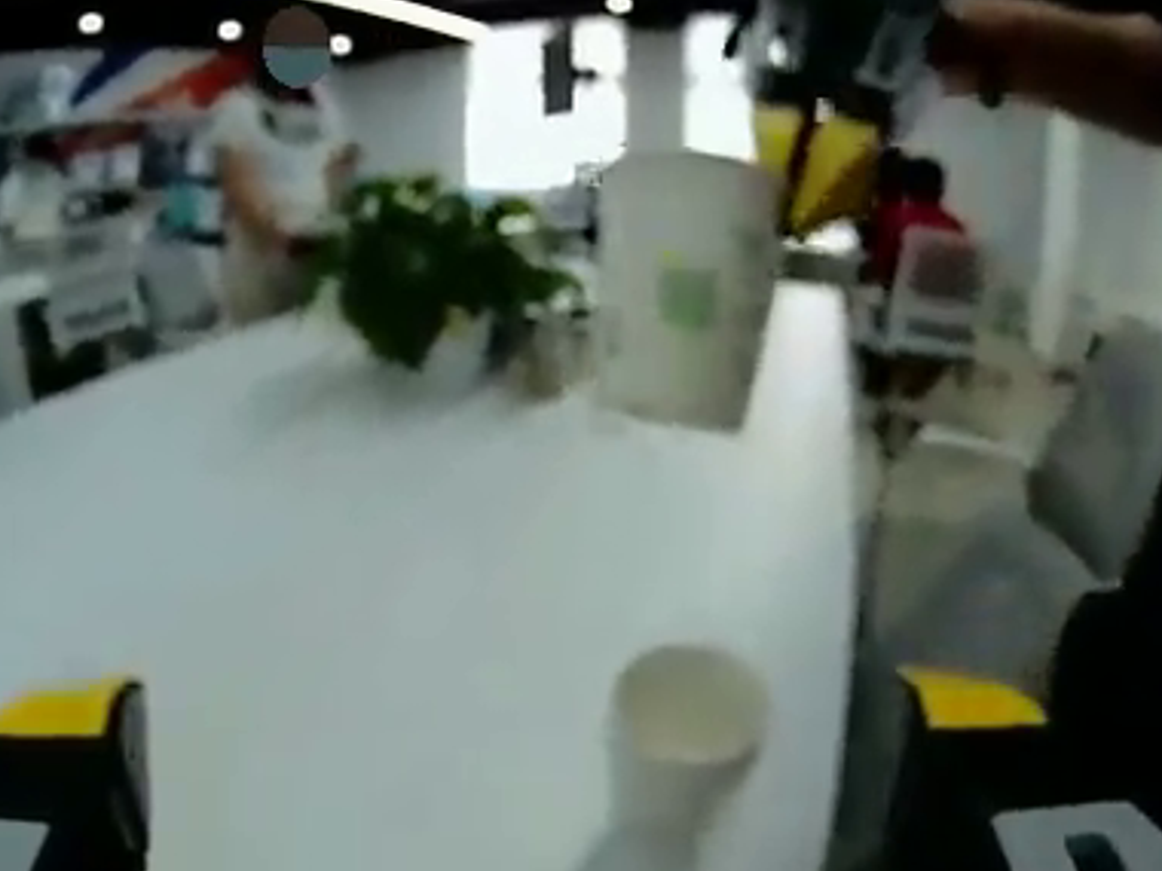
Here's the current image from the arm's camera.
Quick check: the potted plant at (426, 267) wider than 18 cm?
Yes.

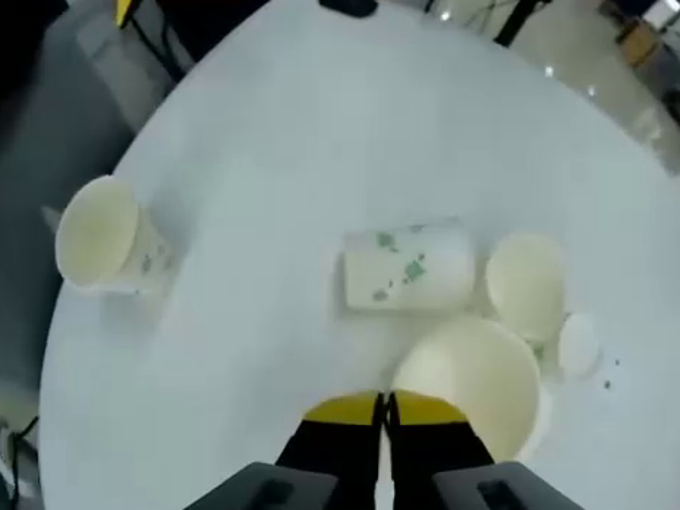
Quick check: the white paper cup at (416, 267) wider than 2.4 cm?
Yes.

